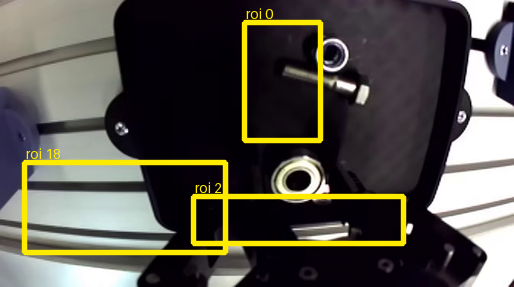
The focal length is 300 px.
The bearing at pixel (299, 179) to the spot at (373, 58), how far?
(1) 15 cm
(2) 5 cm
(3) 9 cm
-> (3) 9 cm
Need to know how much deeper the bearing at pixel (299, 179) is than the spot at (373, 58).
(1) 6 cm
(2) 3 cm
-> (2) 3 cm
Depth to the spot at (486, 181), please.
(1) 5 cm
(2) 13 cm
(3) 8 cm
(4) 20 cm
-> (4) 20 cm
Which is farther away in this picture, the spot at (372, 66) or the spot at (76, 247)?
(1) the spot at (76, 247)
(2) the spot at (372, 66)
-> (1) the spot at (76, 247)
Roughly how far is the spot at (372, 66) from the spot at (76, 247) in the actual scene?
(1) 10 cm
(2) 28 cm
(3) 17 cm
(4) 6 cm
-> (2) 28 cm
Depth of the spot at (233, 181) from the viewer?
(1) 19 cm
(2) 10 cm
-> (1) 19 cm
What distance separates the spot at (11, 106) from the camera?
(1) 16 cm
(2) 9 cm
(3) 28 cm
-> (1) 16 cm
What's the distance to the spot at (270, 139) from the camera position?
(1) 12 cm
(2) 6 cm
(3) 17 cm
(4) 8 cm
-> (3) 17 cm
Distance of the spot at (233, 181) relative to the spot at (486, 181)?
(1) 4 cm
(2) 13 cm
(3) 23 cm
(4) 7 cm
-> (3) 23 cm
